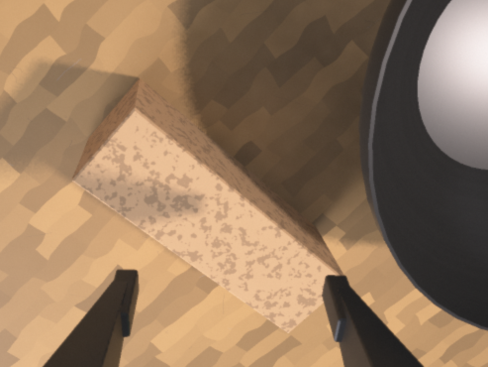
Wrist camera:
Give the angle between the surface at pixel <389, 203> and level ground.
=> 55 deg.
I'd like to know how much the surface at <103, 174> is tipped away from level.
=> 0 deg.
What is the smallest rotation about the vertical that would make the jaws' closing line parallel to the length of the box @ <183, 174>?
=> 41 deg.
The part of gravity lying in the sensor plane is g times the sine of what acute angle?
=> 26 deg.
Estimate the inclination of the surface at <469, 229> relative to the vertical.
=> 44 deg.
